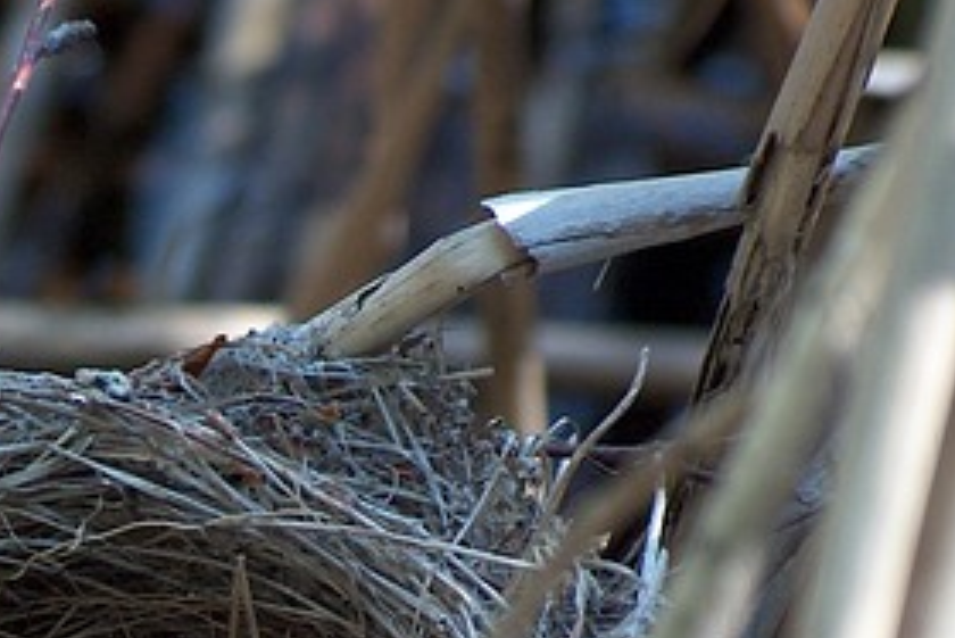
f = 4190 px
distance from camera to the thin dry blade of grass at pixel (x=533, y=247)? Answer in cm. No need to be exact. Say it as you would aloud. forty centimetres
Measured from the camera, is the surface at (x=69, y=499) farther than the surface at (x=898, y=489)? yep
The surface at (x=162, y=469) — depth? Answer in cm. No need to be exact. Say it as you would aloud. forty-five centimetres
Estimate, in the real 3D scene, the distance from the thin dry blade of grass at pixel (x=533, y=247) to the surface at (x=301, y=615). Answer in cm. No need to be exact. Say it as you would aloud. six centimetres
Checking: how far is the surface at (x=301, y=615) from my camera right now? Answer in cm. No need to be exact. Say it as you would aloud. forty-five centimetres
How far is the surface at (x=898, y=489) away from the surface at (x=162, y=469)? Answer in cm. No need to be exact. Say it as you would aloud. eighteen centimetres
